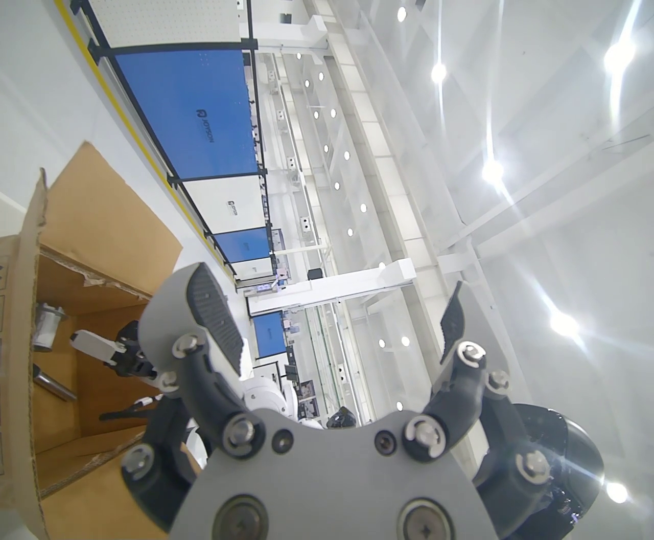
[request] Depth of pixel [225, 197] from the viewer? Measure in metres.
[reply] 3.15
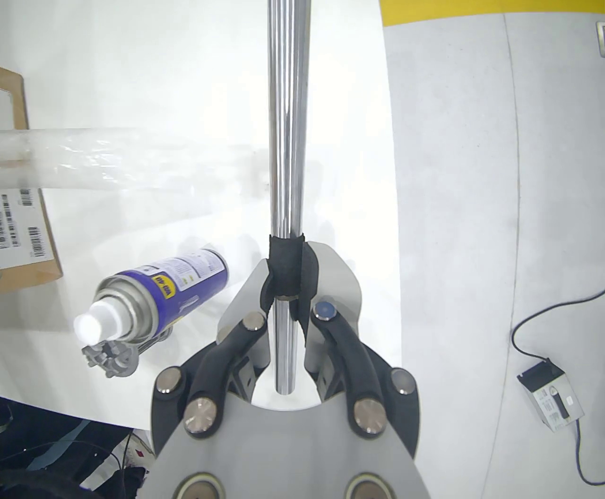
[request] Depth of the shiny metal rod @ [286, 141] from the viewer? Measure in metres.
[reply] 0.09
